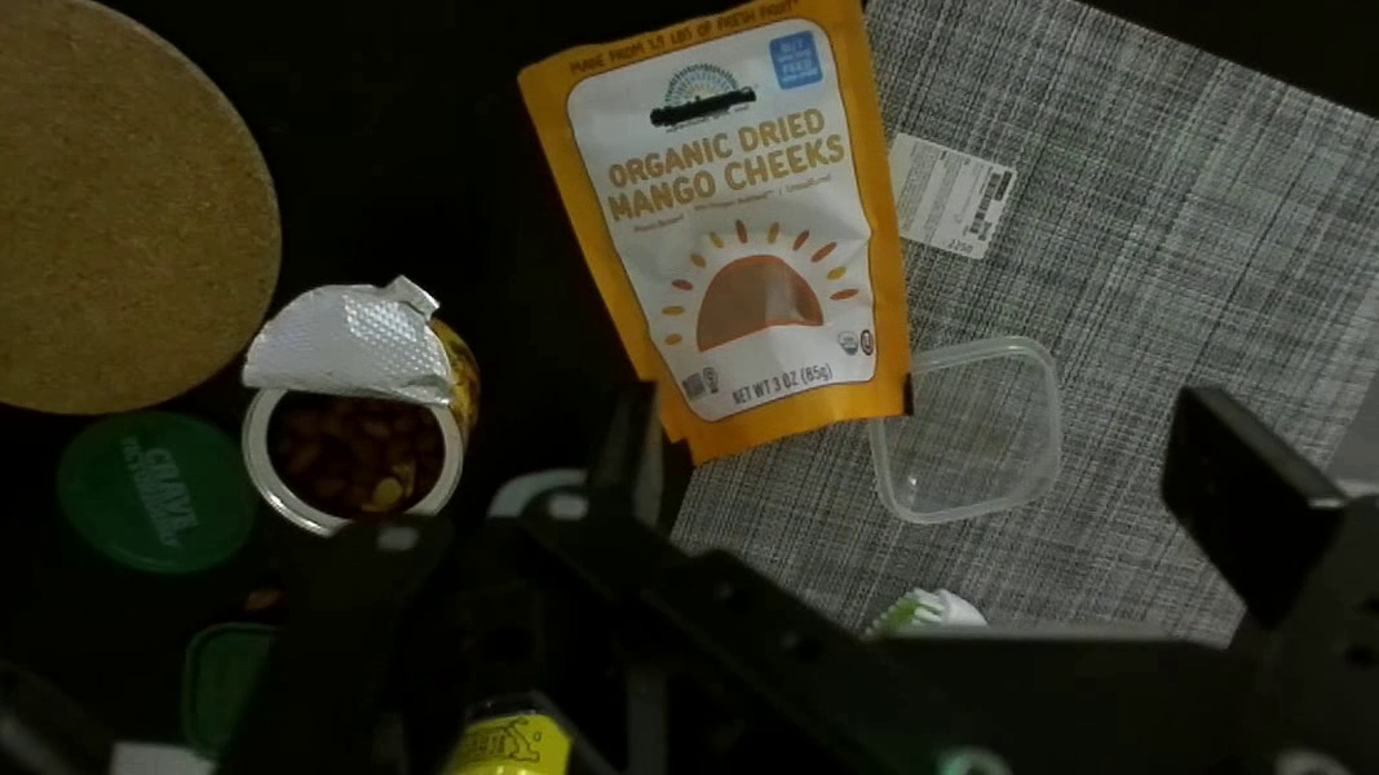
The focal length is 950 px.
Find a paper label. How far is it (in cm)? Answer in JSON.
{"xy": [950, 185], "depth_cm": 43.0}
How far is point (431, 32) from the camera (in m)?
0.386
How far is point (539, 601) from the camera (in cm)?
11.2
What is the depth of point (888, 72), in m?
0.410
